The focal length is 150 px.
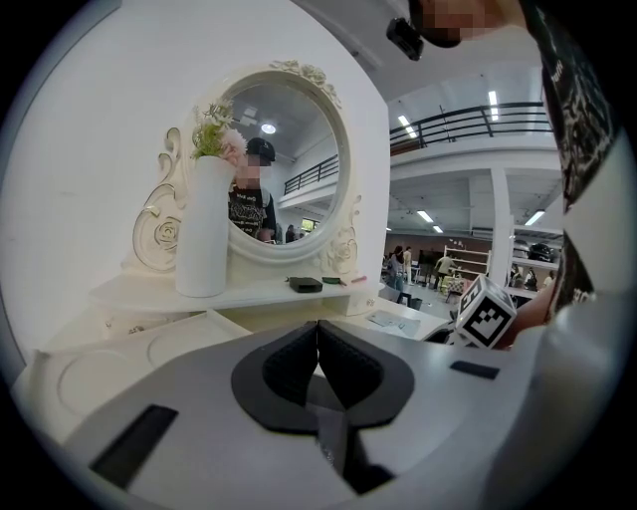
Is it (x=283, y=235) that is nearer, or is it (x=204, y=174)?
(x=204, y=174)

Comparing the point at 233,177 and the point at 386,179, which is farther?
the point at 386,179

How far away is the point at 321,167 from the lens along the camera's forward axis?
48.8 centimetres

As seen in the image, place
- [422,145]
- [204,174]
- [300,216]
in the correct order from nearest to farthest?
[204,174] → [300,216] → [422,145]

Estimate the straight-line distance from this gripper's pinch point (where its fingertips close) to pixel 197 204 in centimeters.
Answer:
26.4

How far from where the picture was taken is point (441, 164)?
1864 millimetres

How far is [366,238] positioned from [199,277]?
0.592 meters

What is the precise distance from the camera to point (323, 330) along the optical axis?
0.309 feet

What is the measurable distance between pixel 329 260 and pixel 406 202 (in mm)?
4359

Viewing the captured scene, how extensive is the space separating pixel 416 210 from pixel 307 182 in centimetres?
468.4

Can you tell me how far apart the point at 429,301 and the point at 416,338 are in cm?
449.3

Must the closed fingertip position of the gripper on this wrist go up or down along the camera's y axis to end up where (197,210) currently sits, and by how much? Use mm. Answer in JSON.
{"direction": "up", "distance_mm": 122}

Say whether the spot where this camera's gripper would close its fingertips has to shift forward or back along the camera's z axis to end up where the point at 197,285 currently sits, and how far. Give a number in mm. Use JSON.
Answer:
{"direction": "forward", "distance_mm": 97}

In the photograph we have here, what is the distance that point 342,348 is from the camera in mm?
76

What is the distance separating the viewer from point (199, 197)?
204 millimetres

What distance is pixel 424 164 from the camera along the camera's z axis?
209.8 cm

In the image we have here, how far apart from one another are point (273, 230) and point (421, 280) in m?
5.990

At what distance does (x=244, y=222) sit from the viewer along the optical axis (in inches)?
13.52

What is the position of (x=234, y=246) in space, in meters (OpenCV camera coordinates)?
(-0.188, -0.012, 0.312)

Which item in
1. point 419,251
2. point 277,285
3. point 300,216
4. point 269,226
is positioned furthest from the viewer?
point 419,251

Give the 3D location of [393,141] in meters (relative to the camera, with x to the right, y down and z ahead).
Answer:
(1.703, -2.482, 2.728)

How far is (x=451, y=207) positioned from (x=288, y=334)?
16.888ft

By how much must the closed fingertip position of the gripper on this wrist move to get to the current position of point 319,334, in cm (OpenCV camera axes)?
(-0.7, 0.4, -1.3)

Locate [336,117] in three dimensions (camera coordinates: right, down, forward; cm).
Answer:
(7.1, -50.7, 45.0)

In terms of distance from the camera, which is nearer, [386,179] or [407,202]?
[386,179]

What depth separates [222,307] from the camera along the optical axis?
211 millimetres

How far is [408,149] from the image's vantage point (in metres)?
2.461
